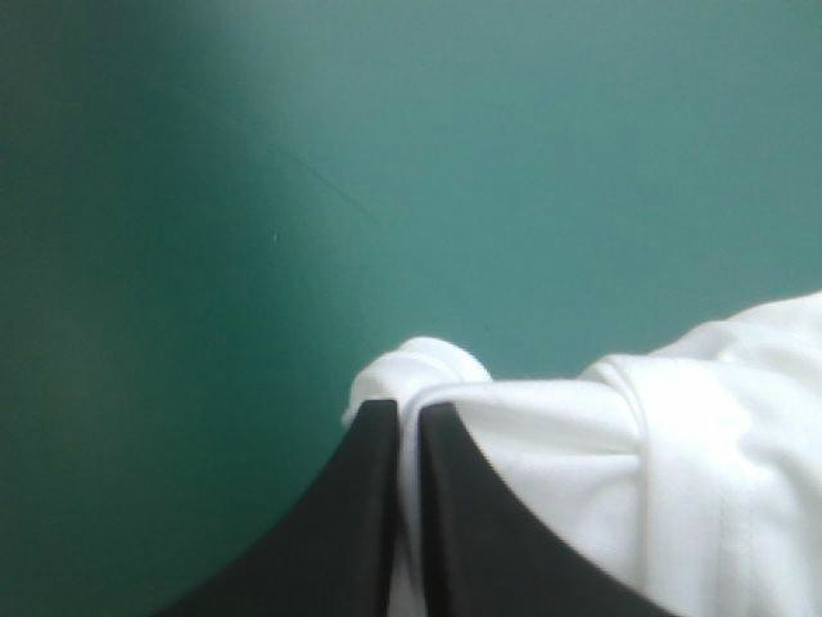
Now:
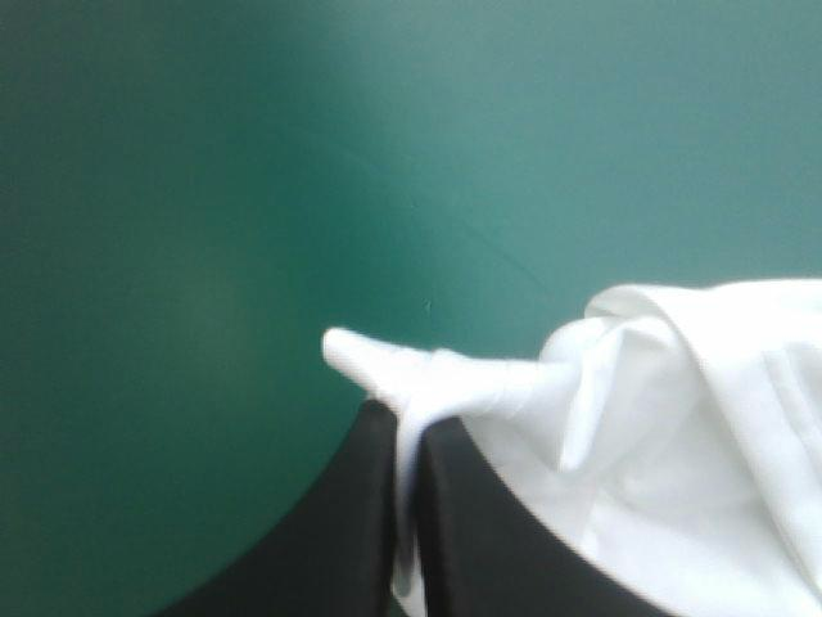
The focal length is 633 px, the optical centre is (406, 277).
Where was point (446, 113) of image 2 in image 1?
[313, 80]
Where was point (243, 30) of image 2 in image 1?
out of view
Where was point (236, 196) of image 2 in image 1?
[112, 132]
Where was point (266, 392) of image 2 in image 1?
[120, 298]
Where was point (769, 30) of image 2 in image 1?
[571, 40]
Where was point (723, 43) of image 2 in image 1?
[536, 46]
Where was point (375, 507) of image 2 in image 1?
on the gripper
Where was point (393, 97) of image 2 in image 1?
[268, 63]
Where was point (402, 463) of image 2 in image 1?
moved
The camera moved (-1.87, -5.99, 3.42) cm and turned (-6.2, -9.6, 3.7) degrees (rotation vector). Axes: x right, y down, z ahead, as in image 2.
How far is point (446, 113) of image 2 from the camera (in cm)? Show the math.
Match in image 1: (313, 80)
Lens distortion: small
Corrected for the turn = (313, 80) rotated by (6.2, 9.6, -3.7) degrees = (403, 8)
Parallax in y = 8 - 113 = -105 px
Pixels from centre = 8 - 277 = -269 px
Depth = (focal length * move down - pixels from centre * move ahead) / parallax = (633 * (-5.99) - (-269) * 3.42) / (-105) = (-3791.67 - (-919.98)) / (-105) = -2871.69 / (-105) = 27.3 cm
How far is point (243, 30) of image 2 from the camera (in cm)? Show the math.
Match in image 1: out of view, so can't triangulate
Estimated depth ~ 32.2 cm
